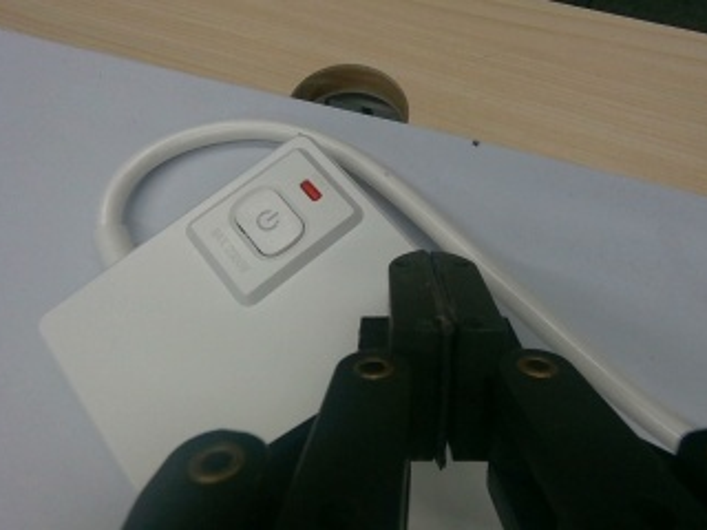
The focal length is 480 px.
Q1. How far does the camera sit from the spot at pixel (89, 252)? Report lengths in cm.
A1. 15.6cm

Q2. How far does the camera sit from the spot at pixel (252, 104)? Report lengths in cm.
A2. 17.0cm

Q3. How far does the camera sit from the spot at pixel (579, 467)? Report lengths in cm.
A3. 5.2cm

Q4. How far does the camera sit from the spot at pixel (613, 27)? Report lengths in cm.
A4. 20.1cm

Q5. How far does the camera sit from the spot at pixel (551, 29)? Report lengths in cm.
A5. 20.3cm

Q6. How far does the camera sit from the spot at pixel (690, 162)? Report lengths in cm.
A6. 17.7cm

